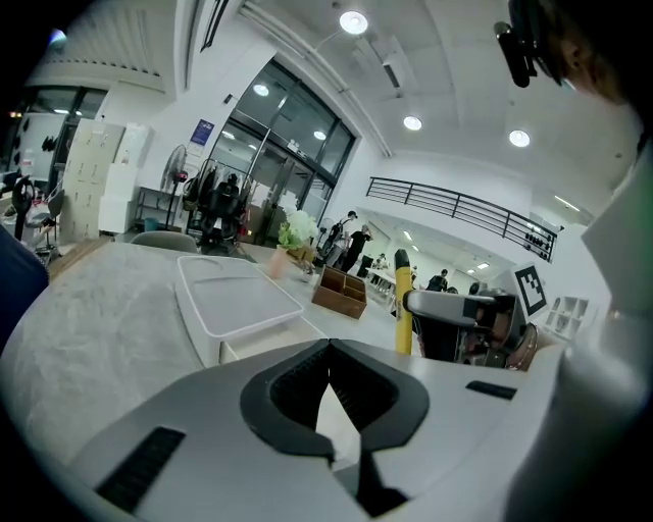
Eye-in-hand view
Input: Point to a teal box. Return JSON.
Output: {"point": null}
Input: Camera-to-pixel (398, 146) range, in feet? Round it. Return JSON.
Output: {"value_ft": 14}
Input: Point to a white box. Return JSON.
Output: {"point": [229, 297]}
